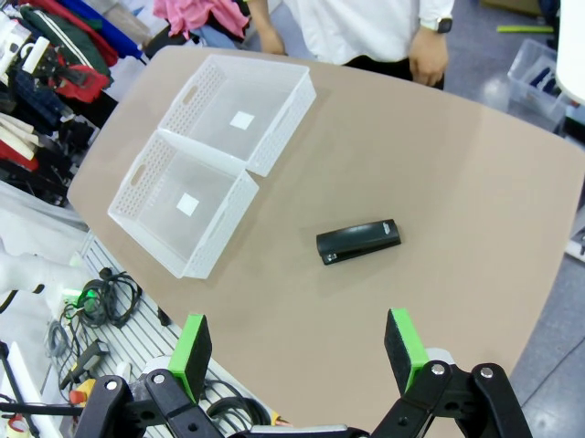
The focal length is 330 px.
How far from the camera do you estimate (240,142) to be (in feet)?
2.120

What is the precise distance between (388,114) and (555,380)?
125.4 cm

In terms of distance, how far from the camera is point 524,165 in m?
0.420

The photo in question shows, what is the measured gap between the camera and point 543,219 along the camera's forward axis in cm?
38.6

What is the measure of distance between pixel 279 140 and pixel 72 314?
2.665ft

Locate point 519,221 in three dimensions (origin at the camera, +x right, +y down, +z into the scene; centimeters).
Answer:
(32.6, -0.7, 40.1)

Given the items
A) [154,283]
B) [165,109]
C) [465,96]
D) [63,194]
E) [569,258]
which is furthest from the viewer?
[63,194]

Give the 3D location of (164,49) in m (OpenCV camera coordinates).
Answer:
(-0.431, -0.590, 0.946)

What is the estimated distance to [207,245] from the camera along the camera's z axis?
1.756 feet

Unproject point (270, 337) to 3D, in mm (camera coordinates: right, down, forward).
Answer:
(-35, 173, 496)

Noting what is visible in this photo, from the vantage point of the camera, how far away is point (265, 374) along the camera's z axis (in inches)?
18.82

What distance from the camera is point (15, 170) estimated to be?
66.36 inches

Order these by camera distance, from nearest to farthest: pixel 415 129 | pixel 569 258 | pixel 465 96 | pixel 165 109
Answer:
pixel 415 129 → pixel 165 109 → pixel 569 258 → pixel 465 96

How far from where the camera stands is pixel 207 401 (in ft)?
2.100

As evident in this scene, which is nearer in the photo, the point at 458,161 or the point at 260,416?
the point at 458,161

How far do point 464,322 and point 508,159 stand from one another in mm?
258

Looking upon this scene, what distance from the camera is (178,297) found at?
0.589 m

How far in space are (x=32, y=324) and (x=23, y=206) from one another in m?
0.805

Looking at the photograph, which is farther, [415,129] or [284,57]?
[284,57]

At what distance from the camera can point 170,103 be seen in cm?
80.6

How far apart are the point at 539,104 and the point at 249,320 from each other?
1625mm

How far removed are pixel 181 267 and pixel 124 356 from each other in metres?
0.440

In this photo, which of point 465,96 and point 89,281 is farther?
point 465,96
